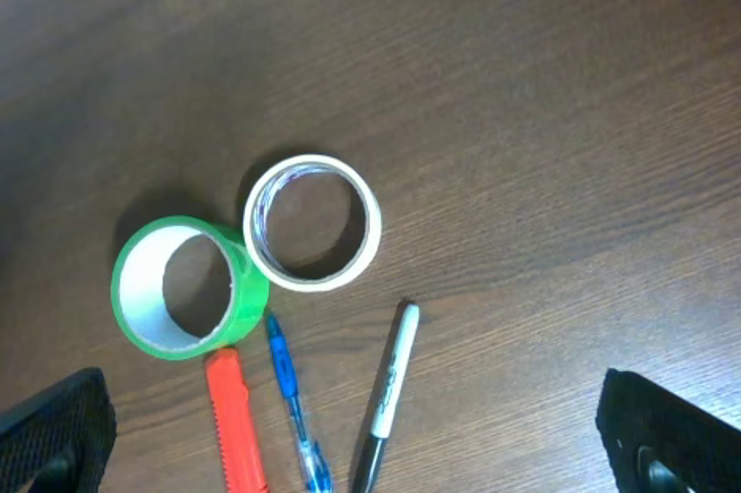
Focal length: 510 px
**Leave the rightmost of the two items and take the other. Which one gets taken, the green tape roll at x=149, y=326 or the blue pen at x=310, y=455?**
the green tape roll

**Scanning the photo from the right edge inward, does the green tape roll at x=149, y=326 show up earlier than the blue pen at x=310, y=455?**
no

